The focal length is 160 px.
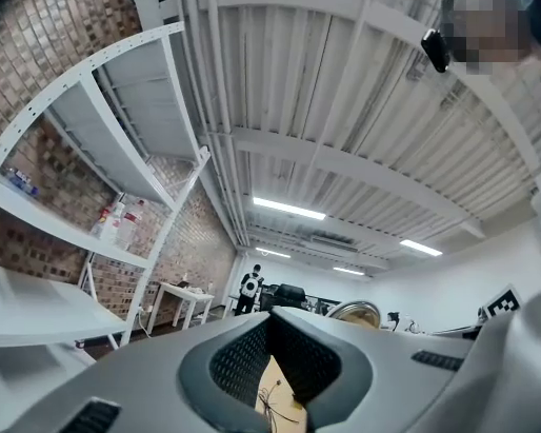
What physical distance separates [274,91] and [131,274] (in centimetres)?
240.3

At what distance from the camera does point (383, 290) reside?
3856 millimetres

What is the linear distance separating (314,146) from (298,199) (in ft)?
3.980

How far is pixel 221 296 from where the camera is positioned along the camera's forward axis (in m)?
4.860

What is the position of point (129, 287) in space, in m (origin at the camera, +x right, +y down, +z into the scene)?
(-1.453, 0.690, 1.221)

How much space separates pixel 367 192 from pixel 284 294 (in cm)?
205.7

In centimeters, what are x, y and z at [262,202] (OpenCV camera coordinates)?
(-11.9, -20.9, 240.2)

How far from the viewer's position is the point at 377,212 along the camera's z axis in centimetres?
270.8

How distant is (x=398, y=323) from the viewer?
2.658m

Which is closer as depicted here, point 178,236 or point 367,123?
point 367,123

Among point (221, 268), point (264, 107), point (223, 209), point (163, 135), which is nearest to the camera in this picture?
point (163, 135)

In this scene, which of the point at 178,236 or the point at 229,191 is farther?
the point at 229,191

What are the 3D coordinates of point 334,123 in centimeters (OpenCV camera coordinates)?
(72.0, -107.3, 164.6)

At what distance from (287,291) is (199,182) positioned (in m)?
1.941

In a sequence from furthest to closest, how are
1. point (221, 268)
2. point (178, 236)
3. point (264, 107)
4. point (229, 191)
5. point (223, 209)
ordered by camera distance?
point (221, 268)
point (223, 209)
point (229, 191)
point (178, 236)
point (264, 107)

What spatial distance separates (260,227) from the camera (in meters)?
4.629

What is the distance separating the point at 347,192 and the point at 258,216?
229.7 cm

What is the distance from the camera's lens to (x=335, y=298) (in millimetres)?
4352

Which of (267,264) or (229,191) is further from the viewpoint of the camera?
(267,264)

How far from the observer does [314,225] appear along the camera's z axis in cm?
329.4

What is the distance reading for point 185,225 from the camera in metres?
2.160

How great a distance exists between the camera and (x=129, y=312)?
65.8 centimetres

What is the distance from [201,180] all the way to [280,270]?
11.673ft
